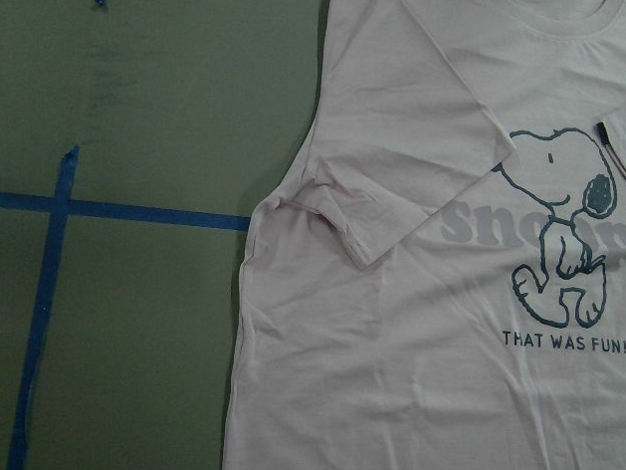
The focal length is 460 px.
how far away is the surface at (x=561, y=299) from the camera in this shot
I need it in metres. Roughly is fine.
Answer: 0.36
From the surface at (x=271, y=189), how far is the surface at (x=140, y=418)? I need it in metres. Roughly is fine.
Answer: 0.17
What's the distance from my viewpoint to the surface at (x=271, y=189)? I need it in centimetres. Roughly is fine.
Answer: 33
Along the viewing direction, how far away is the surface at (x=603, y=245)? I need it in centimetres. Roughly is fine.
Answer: 38
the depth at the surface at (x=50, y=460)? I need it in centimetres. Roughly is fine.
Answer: 27
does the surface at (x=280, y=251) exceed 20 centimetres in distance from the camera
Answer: yes
